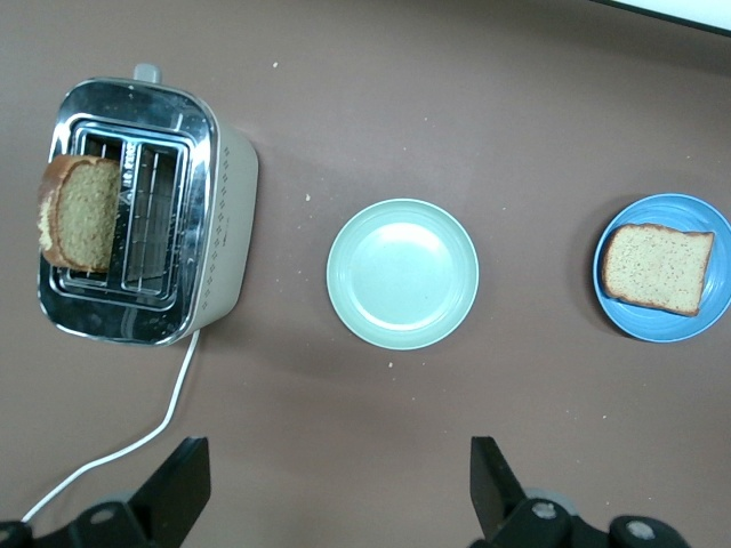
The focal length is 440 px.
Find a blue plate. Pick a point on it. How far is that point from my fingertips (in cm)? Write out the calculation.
Where the fingertips would meet: at (341, 445), depth ≈ 16.4 cm
Blue plate: at (681, 211), depth ≈ 59.3 cm
Forward = object depth − fingertip depth = 59.3 − 16.4 = 42.9 cm
Right of the fingertips ≈ 43.2 cm
Down from the fingertips ≈ -15.3 cm
Straight-line distance = √(forward² + right² + down²) = √(42.9² + 43.2² + (-15.3)²) = 62.8 cm
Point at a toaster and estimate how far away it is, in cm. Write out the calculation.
Location: (189, 168)
Edge pixels: (136, 344), (161, 84)
Size in the image = √((161 − 136)² + (344 − 84)²) = 261 px
Actual size ≈ 24.5 cm
Distance = focal length × actual size / size in the image = 440 × 24.5 / 261 = 41.3 cm
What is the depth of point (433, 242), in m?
0.590
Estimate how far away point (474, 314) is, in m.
0.607
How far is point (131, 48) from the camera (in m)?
0.574
